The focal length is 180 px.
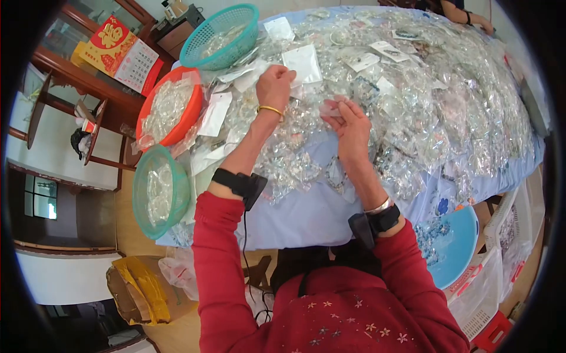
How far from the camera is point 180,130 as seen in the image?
1.373ft

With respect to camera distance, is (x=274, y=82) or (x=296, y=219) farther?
(x=296, y=219)

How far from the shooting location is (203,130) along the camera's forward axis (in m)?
0.412

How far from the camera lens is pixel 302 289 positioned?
37.8 cm

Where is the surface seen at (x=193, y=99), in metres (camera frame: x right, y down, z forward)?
(-0.228, -0.197, 0.398)

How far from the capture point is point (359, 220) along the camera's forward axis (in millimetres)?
282

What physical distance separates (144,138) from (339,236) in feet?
1.974

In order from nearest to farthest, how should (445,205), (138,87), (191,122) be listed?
(445,205) → (191,122) → (138,87)

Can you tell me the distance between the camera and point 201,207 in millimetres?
248

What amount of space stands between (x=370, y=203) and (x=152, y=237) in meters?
0.493

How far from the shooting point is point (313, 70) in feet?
1.180

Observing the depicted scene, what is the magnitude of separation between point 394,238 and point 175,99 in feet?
1.872

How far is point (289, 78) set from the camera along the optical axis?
1.009 ft

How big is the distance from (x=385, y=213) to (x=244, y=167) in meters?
0.247

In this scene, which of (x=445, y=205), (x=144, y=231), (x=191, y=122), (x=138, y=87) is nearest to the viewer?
(x=445, y=205)

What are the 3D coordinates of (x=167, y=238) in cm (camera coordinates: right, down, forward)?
(-35.0, 19.3, 44.8)

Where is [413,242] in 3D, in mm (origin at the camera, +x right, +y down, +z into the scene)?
(233, 119, 242)

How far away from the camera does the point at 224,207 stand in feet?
0.825

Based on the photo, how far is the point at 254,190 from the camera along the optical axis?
0.315 m

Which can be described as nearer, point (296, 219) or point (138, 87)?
point (296, 219)

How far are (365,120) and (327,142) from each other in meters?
0.104

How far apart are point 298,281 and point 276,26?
0.765 meters

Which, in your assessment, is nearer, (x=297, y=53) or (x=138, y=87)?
(x=297, y=53)
